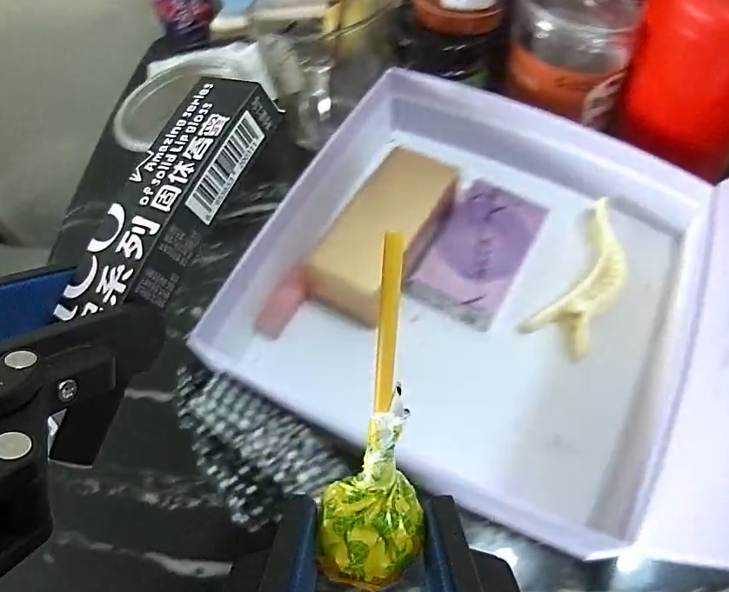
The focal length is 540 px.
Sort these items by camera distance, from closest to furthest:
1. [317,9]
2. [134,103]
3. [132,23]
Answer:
[134,103], [317,9], [132,23]

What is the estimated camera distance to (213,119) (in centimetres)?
14.9

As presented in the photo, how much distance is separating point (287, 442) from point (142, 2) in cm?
49.2

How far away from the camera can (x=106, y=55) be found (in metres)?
0.532

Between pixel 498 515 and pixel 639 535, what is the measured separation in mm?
72

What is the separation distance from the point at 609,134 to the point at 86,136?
2.083 feet

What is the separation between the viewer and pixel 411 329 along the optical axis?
29.9 cm

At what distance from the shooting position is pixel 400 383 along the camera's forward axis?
0.923 feet

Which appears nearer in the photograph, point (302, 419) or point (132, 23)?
point (302, 419)

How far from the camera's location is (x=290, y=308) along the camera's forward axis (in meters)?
0.301

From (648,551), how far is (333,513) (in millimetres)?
147

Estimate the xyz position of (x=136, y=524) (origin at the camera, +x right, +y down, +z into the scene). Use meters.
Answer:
(-0.128, 0.123, 0.258)

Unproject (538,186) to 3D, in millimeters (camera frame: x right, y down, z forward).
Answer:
(116, -76, 344)

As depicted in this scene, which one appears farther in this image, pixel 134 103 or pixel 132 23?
pixel 132 23

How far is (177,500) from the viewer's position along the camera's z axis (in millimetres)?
264

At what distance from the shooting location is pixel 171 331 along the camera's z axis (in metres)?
0.316

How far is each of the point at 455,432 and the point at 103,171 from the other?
341 mm

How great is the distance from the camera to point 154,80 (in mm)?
364

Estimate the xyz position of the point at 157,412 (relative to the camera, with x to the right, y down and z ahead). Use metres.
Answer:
(-0.121, 0.065, 0.290)

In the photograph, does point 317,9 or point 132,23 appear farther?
point 132,23

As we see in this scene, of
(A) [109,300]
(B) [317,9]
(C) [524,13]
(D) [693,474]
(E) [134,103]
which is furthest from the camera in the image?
(B) [317,9]

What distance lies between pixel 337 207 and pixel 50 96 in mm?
500

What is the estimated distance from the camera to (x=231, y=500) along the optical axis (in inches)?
9.60
